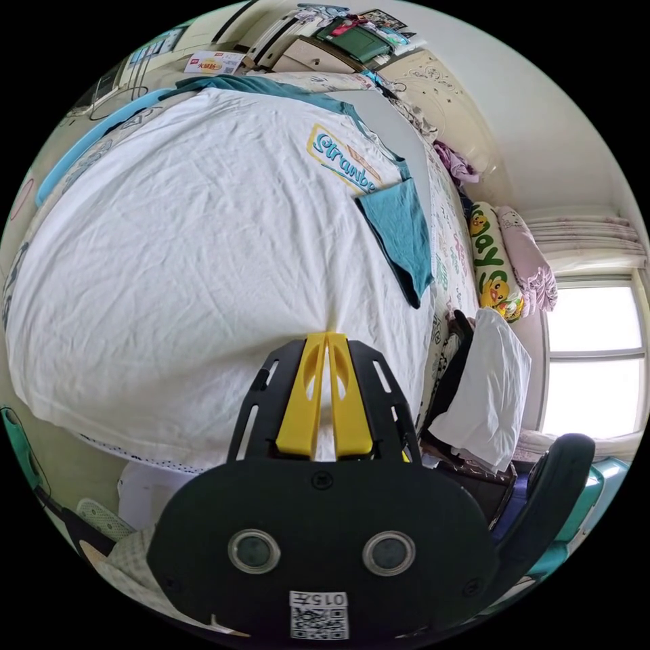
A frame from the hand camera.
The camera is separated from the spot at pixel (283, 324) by 0.16m.
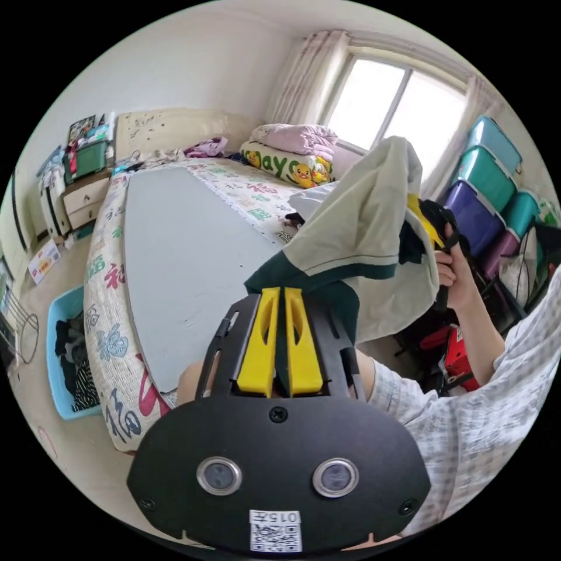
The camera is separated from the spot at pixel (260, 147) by 1.27m.
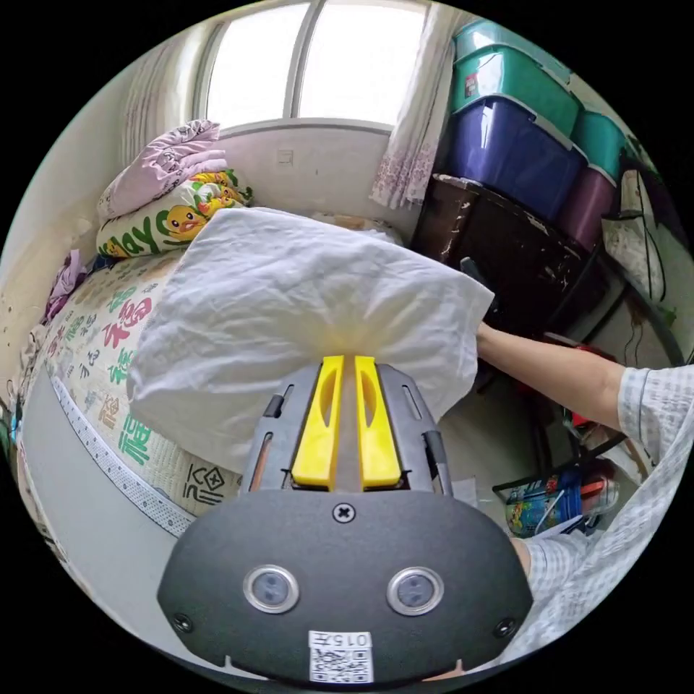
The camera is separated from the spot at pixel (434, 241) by 0.70m.
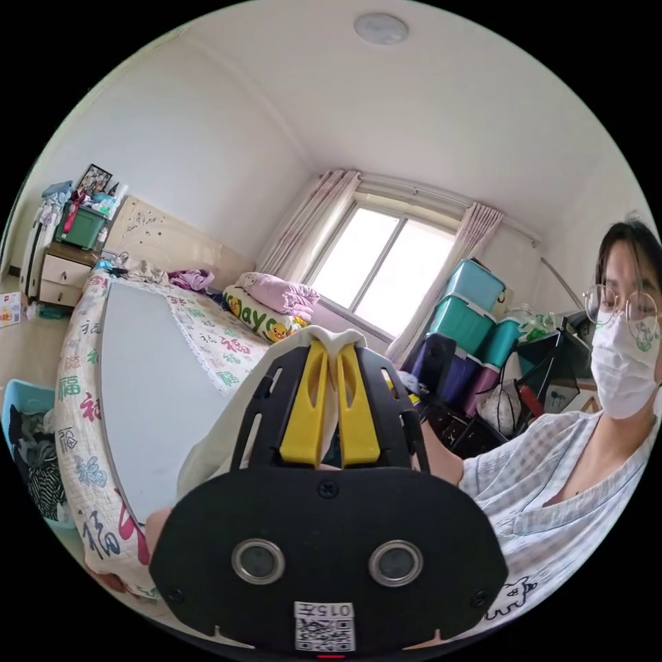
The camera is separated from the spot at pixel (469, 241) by 1.59m.
